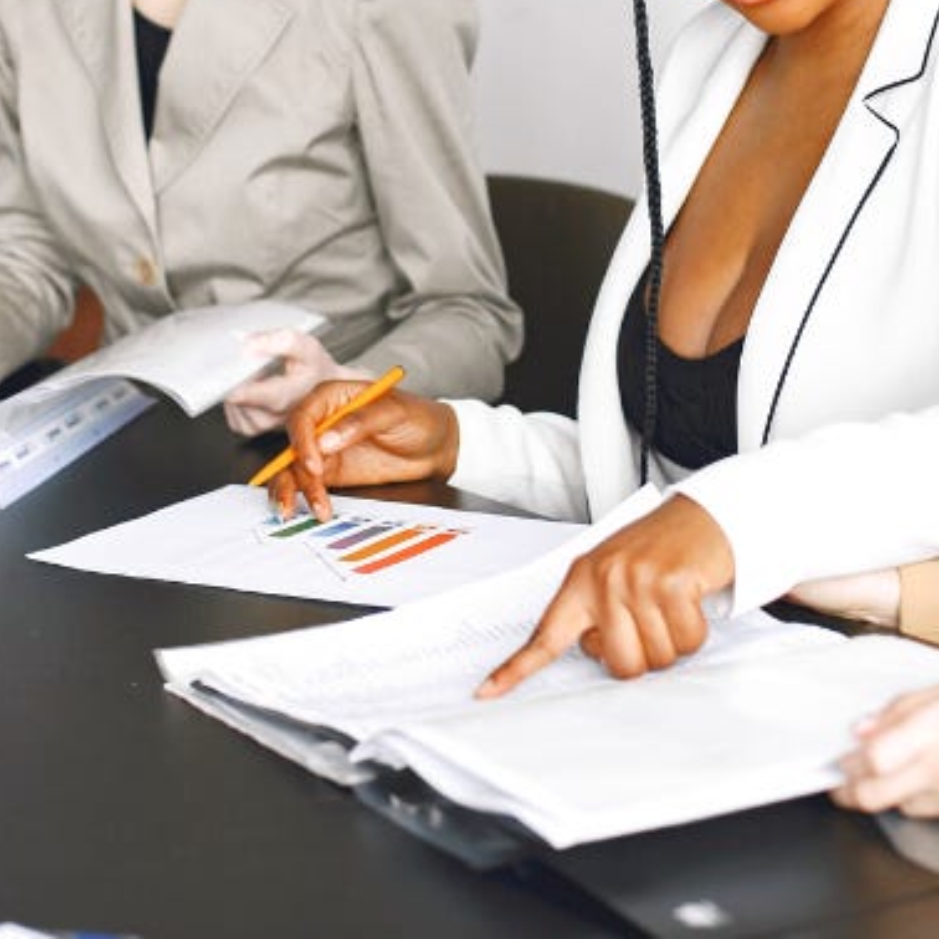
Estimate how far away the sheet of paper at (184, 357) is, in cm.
192.9
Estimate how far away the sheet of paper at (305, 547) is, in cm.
163.1
